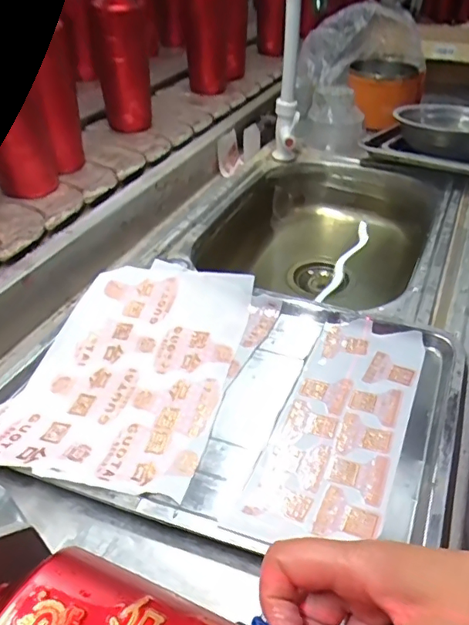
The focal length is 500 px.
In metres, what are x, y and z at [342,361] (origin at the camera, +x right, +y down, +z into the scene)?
(0.108, 0.049, 0.497)

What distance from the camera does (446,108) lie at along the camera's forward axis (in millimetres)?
984

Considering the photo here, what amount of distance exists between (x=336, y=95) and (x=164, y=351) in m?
0.631

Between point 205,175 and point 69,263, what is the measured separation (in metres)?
0.368

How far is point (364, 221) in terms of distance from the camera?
2.905ft

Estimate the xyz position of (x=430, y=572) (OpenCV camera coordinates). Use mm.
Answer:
(84, 111, 198)

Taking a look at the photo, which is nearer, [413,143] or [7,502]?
[7,502]

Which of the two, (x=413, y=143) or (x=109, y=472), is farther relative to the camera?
(x=413, y=143)

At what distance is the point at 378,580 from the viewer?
0.658 feet

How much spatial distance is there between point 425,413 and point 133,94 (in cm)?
74.3

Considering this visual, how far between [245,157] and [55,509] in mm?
735

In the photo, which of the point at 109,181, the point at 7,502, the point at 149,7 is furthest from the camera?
the point at 149,7

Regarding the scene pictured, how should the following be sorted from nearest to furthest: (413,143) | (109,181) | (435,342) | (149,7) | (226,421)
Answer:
(226,421) → (435,342) → (109,181) → (413,143) → (149,7)

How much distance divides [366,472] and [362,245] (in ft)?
1.685

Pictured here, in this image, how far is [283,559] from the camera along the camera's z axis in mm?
221

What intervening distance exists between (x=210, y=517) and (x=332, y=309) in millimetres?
272

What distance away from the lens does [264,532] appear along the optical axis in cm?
33.8

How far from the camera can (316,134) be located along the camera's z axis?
99.0cm

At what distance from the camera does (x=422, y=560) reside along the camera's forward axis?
205 mm

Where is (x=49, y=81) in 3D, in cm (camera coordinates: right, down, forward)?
(-24.4, -30.6, 74.9)

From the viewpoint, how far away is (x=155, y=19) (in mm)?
1389

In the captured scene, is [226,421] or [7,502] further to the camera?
[226,421]

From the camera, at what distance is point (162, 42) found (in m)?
1.452
